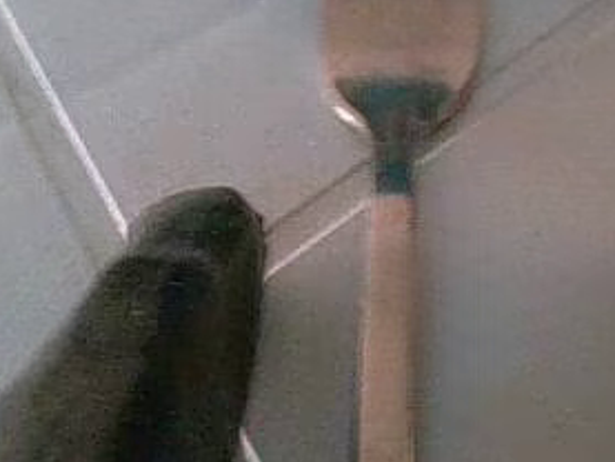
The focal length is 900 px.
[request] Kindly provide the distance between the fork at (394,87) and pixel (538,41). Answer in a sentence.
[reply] The vector from the fork at (394,87) to pixel (538,41) has a length of 0.022 m.
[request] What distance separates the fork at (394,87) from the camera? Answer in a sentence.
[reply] The scene depth at the fork at (394,87) is 0.116 m.
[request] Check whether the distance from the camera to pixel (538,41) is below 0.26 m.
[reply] Yes
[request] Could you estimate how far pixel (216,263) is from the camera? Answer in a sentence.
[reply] The estimated depth of pixel (216,263) from the camera is 0.095 m.
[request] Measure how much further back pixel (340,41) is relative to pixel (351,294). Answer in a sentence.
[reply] Seen from the camera, pixel (340,41) lies further off than pixel (351,294) by about 0.023 m.
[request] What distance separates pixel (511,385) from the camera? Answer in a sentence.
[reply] The estimated depth of pixel (511,385) from the camera is 0.092 m.
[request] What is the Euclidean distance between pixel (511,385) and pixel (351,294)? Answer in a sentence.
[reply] The direct distance between pixel (511,385) and pixel (351,294) works out to 0.020 m.
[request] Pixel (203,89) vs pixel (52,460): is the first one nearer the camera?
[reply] No
